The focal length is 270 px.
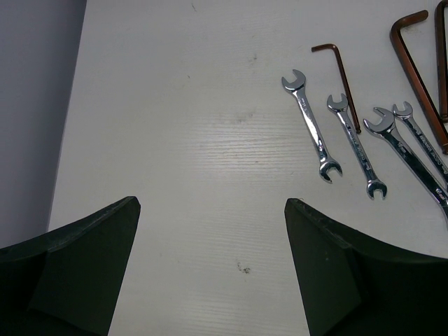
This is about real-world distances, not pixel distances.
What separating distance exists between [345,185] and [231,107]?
0.170 meters

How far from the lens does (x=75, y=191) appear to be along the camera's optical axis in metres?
0.389

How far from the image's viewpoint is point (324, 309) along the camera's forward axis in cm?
9.5

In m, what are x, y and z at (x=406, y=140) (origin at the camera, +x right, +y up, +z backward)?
(0.210, 0.037, -0.308)

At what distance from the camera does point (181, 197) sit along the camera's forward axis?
35.2cm

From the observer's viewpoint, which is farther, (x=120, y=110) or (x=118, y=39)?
(x=118, y=39)

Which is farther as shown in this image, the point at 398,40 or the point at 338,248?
the point at 398,40

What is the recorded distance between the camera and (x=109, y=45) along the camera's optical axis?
42.9 centimetres

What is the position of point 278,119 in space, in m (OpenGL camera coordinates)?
(0.071, 0.067, -0.345)

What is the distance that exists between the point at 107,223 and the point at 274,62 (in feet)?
1.056

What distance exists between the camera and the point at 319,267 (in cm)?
10.0

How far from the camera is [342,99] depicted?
0.330 m

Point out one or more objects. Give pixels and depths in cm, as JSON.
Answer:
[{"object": "small hex key", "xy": [345, 84], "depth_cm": 33.2}, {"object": "silver wrenches", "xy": [313, 130], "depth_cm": 33.1}]

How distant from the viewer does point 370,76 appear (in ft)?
1.083

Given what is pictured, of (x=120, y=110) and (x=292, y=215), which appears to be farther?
(x=120, y=110)

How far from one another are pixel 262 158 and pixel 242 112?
68mm

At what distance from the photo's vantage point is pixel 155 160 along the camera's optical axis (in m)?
0.371

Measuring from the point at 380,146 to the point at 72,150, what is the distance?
41.5 centimetres
